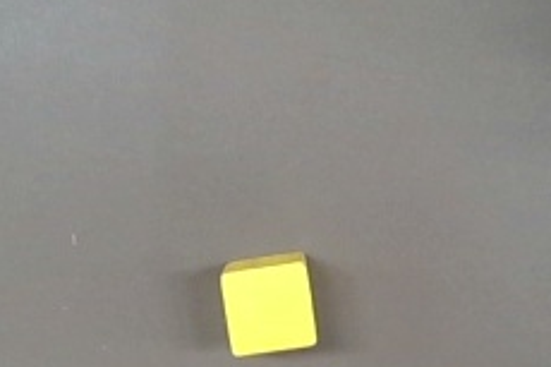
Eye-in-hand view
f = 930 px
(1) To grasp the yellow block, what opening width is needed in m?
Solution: 0.048
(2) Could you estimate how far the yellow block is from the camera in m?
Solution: 0.532
